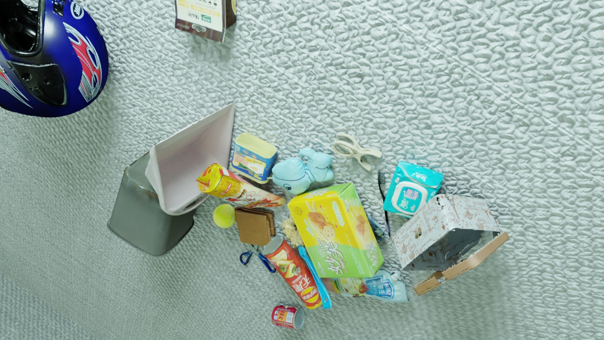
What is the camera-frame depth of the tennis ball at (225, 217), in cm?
119.4
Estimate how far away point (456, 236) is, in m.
0.77
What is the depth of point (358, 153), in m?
0.87
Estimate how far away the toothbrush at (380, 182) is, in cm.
96.0
